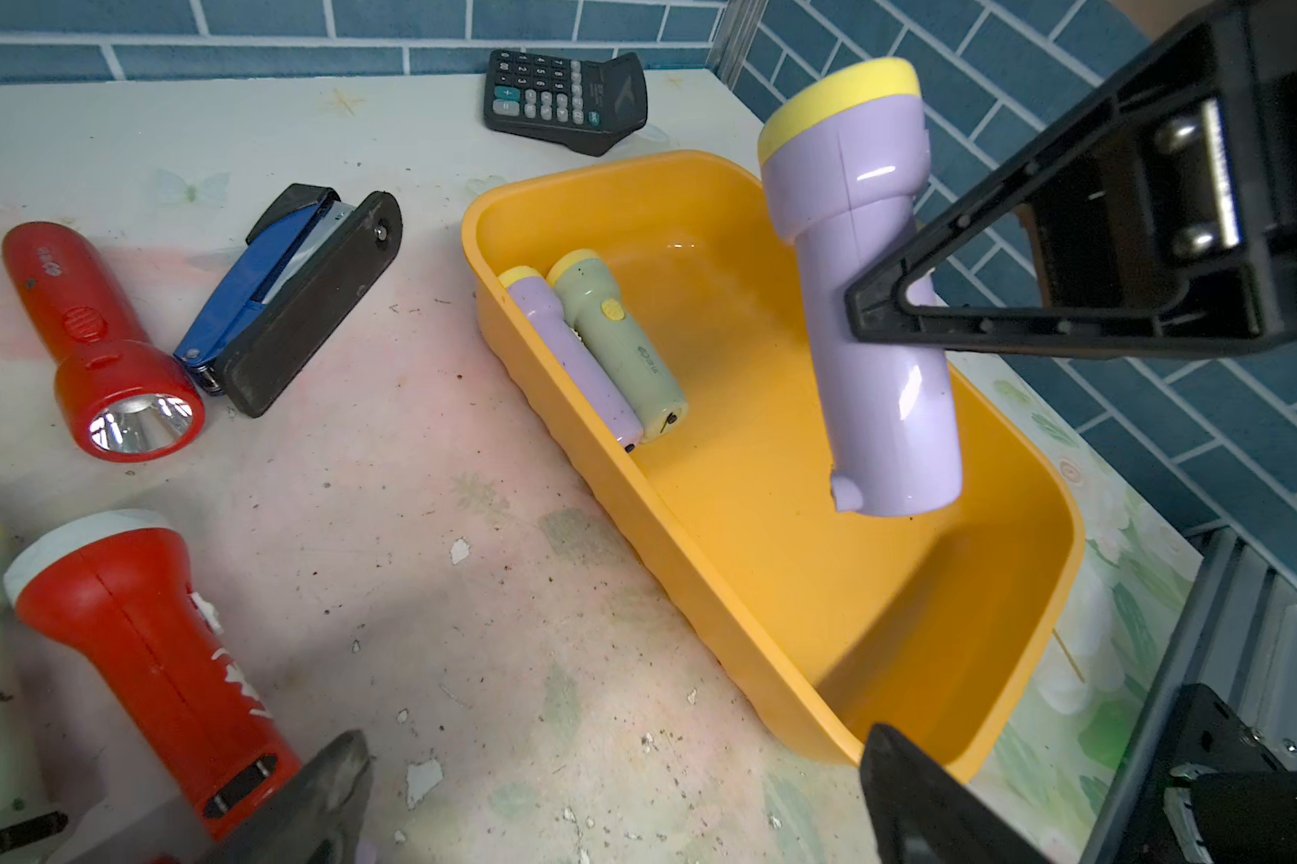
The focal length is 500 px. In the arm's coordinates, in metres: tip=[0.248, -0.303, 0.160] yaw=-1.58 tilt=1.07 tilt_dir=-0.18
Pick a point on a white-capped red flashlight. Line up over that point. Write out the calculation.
White-capped red flashlight: at (143, 636)
Spot straight below the gripper: (512, 770)
Gap right in the picture ≈ -0.137 m
Gap up in the picture ≈ 0.036 m
Picture right, in the arm's axes = (cos(yaw), sin(yaw)) = (cos(-1.58), sin(-1.58)) = (-0.009, -1.000)
Picture up, in the arm's axes = (-sin(yaw), cos(yaw)) = (1.000, -0.009)
Move = gap right · picture right + gap up · picture up = -0.137 · (-0.009, -1.000) + 0.036 · (1.000, -0.009) = (0.037, 0.137) m
New position = tip + move = (0.248, -0.303) + (0.037, 0.137) = (0.285, -0.166) m
Length of the move = √(0.037² + 0.137²) = 0.142 m
Lined up before the move (within 0.02 m)? 0.142 ≥ 0.02, so no
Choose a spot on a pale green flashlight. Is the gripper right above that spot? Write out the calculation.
Pale green flashlight: at (628, 351)
Spot straight below the gripper: (512, 770)
Gap right in the picture ≈ 0.041 m
Gap up in the picture ≈ 0.199 m
Picture right, in the arm's axes = (cos(yaw), sin(yaw)) = (cos(-1.58), sin(-1.58)) = (-0.009, -1.000)
Picture up, in the arm's axes = (-sin(yaw), cos(yaw)) = (1.000, -0.009)
Move = gap right · picture right + gap up · picture up = 0.041 · (-0.009, -1.000) + 0.199 · (1.000, -0.009) = (0.199, -0.043) m
New position = tip + move = (0.248, -0.303) + (0.199, -0.043) = (0.447, -0.346) m
Length of the move = √(0.199² + (-0.043)²) = 0.204 m
Lined up (within 0.02 m)? 0.204 ≥ 0.02, so no
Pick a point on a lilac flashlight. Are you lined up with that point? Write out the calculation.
Lilac flashlight: at (880, 405)
Spot straight below the gripper: (512, 770)
Gap right in the picture ≈ 0.082 m
Gap up in the picture ≈ 0.084 m
Picture right, in the arm's axes = (cos(yaw), sin(yaw)) = (cos(-1.58), sin(-1.58)) = (-0.009, -1.000)
Picture up, in the arm's axes = (-sin(yaw), cos(yaw)) = (1.000, -0.009)
Move = gap right · picture right + gap up · picture up = 0.082 · (-0.009, -1.000) + 0.084 · (1.000, -0.009) = (0.083, -0.083) m
New position = tip + move = (0.248, -0.303) + (0.083, -0.083) = (0.331, -0.386) m
Length of the move = √(0.083² + (-0.083)²) = 0.117 m
Lined up (within 0.02 m)? 0.117 ≥ 0.02, so no
